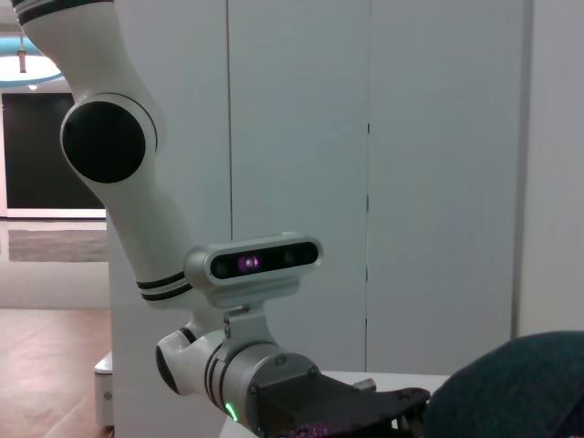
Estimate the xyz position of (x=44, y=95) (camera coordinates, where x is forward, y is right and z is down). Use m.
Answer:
(3.793, -1.726, -0.857)

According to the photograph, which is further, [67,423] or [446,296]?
[67,423]

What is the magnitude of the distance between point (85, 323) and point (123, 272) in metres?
1.804

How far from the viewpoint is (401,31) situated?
46.51 inches

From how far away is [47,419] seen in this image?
6.269ft

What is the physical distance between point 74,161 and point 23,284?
3.280m

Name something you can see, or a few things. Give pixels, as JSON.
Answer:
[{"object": "bag", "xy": [520, 384]}]

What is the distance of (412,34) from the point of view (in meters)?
1.179

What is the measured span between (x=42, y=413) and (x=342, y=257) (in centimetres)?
135.9

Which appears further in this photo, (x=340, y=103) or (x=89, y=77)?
(x=340, y=103)

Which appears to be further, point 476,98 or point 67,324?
point 67,324

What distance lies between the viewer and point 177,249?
0.537 metres

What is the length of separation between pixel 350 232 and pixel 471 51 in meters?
0.456

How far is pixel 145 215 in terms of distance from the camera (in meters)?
0.519

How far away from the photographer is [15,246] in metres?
3.870

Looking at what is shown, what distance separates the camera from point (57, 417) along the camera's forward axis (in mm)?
1925

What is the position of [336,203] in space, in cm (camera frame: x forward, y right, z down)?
(122.6, 8.4, -4.1)

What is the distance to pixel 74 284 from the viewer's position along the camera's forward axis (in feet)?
11.215
